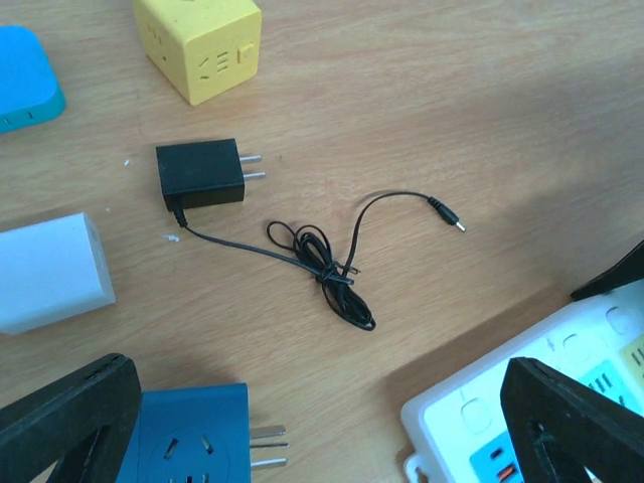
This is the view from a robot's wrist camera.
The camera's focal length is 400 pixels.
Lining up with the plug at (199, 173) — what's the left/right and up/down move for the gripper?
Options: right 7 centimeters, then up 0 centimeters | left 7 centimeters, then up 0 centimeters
left 7 centimeters, then up 0 centimeters
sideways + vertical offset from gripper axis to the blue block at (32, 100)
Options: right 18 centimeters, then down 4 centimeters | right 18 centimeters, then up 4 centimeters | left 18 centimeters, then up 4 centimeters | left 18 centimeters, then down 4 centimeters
left 18 centimeters, then up 4 centimeters
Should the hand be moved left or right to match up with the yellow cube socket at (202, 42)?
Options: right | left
left
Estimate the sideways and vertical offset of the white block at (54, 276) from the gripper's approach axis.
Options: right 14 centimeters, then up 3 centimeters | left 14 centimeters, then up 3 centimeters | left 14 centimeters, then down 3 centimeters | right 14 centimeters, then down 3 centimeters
left 14 centimeters, then down 3 centimeters
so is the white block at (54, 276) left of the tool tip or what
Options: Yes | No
Yes
